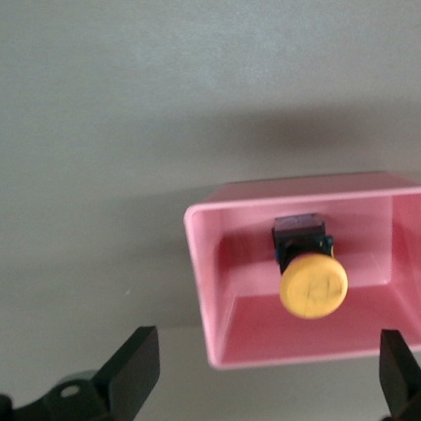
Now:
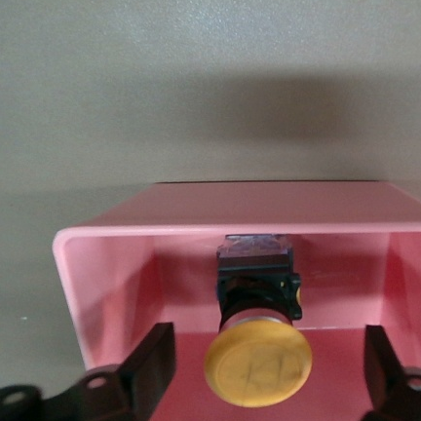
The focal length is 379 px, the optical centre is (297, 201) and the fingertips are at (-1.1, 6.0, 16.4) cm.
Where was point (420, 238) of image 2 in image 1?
[411, 206]
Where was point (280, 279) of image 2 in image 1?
[319, 239]
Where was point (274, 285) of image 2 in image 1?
[316, 243]
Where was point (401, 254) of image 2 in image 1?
[401, 224]
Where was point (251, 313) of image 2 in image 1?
[306, 254]
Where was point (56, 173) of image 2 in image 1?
[154, 181]
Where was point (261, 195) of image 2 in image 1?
[301, 184]
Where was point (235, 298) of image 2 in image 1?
[291, 252]
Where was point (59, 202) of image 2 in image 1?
[155, 202]
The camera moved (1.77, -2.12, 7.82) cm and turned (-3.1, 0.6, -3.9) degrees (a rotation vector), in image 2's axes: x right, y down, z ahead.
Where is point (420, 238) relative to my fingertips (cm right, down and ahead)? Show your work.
Same point in image 1: (411, 206)
Lens distortion: small
With the camera's turn undone = (411, 206) rotated by (3.1, -0.6, 3.9) degrees = (407, 193)
Shift in y = 193 − 238 = -45 px
Pixels from centre = 193 − 201 = -8 px
Depth = (focal length × move down − pixels from centre × move ahead) ÷ shift = (379 × (-2.12) − (-8) × 7.82) ÷ (-45) = (-803.48 − (-62.56)) ÷ (-45) = -740.92 ÷ (-45) = 16.5 cm
Right of the camera = (x − centre x) × depth ÷ focal length = (420 − 297) × 16.5 ÷ 379 = 5.4 cm
Down from the camera = (y − centre y) × depth ÷ focal length = (238 − 201) × 16.5 ÷ 379 = 1.6 cm
From the fingertips = (right, down, depth) − fingertips = (5.4, 1.6, 16.5) − (-1.1, 6.0, 16.4) = (6.5, -4.4, 0.1) cm
Between the fingers? no
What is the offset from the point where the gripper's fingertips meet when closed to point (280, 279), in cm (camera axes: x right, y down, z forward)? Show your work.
Same point in image 1: (319, 239)
Lens distortion: small
With the camera's turn undone = (319, 239) rotated by (3.1, -0.6, 3.9) degrees = (313, 220)
Shift in y = 220 − 279 = -59 px
Pixels from centre = 220 − 201 = 19 px
Depth = (focal length × move down − pixels from centre × move ahead) ÷ shift = (379 × (-2.12) − 19 × 7.82) ÷ (-59) = (-803.48 − 148.58) ÷ (-59) = -952.06 ÷ (-59) = 16.1 cm
Right of the camera = (x − centre x) × depth ÷ focal length = (280 − 297) × 16.1 ÷ 379 = -0.7 cm
Down from the camera = (y − centre y) × depth ÷ focal length = (279 − 201) × 16.1 ÷ 379 = 3.3 cm
From the fingertips = (right, down, depth) − fingertips = (-0.7, 3.3, 16.1) − (-1.1, 6.0, 16.4) = (0.4, -2.7, -0.3) cm
Between the fingers? no
